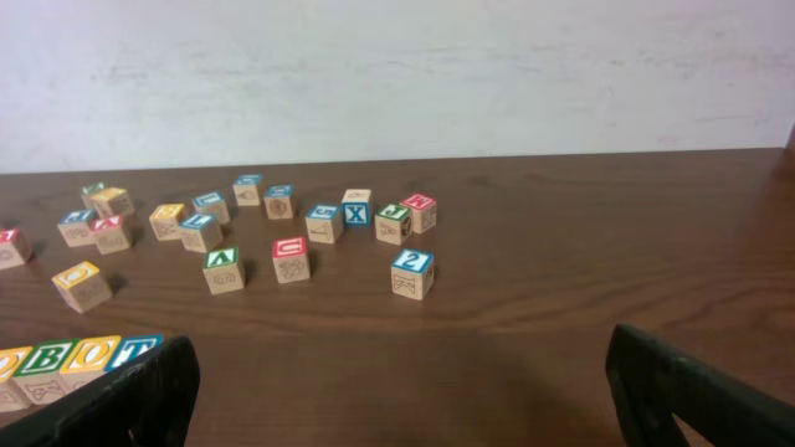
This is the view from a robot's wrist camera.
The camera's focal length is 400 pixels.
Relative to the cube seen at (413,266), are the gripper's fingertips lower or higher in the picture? The gripper's fingertips are lower in the picture.
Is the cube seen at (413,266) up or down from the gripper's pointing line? Shift down.
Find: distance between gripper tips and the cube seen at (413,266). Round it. 25 cm.
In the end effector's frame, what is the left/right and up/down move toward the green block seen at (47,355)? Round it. It's 24 cm left and 13 cm down.
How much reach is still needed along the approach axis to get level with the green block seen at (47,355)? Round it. Approx. 14 cm.
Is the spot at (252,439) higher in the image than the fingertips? No.
